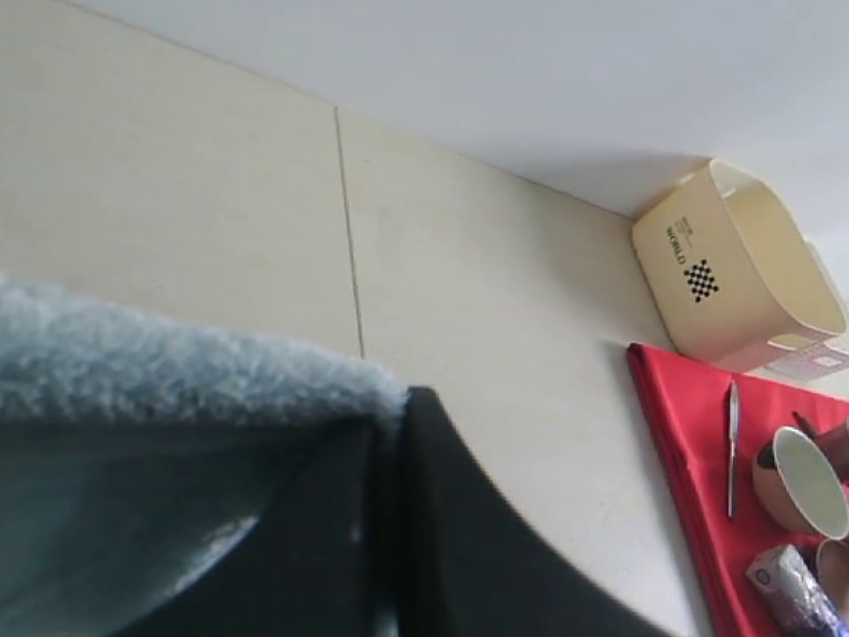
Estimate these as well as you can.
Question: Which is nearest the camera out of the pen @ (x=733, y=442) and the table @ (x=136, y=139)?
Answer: Should be the table.

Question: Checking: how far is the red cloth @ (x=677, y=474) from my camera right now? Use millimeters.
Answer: Approximately 813mm.

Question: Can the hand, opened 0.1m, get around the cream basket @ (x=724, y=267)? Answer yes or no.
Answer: No

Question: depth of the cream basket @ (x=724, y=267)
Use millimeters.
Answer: It's 911mm away.

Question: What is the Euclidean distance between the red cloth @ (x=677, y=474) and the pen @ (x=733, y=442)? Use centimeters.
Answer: It's about 13.9cm.

